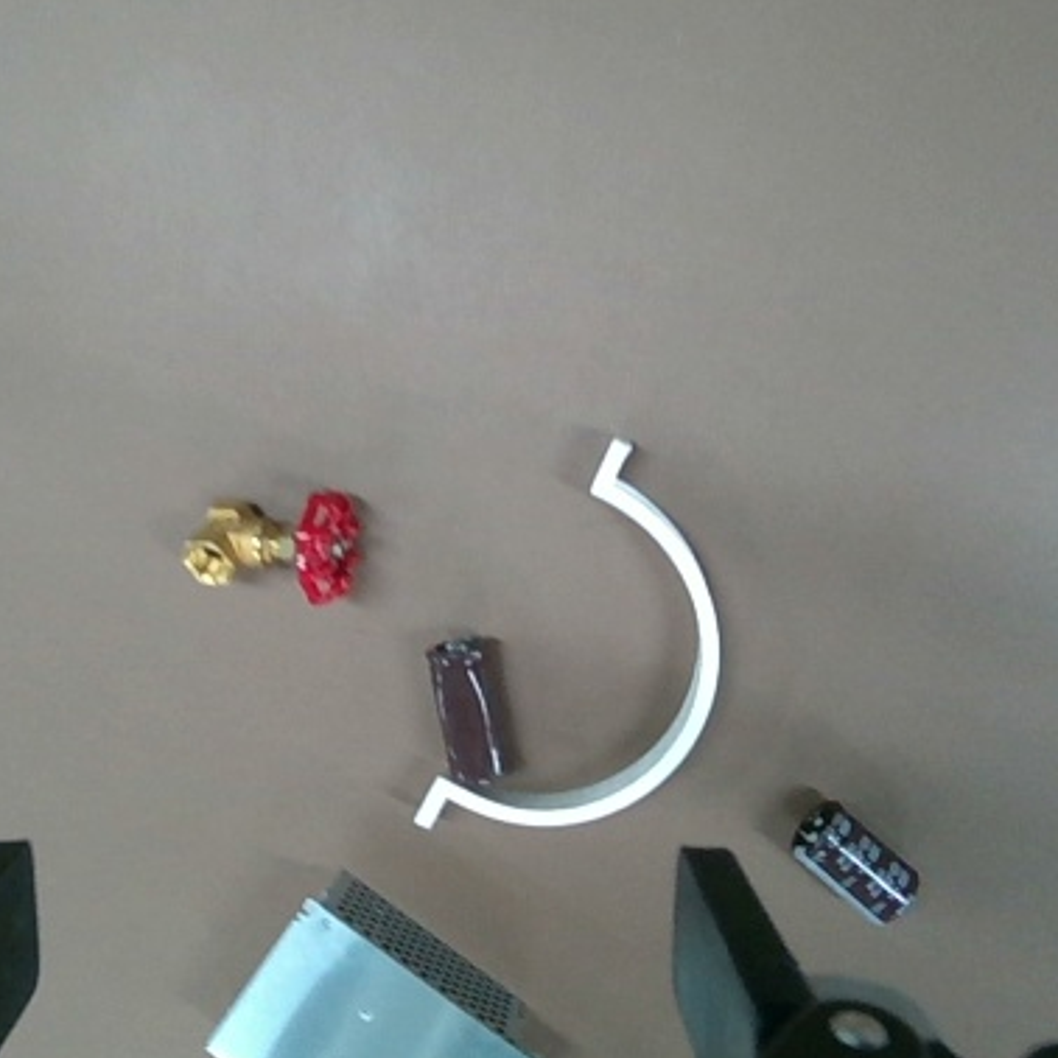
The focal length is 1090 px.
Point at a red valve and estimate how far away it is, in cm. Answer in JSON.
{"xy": [331, 524], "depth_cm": 47.6}
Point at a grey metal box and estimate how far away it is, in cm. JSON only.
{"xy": [368, 1028], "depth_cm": 49.6}
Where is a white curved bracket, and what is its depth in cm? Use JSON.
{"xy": [577, 804], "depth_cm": 48.7}
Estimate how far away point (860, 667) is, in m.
0.475
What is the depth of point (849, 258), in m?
0.458
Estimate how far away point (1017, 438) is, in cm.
45.3
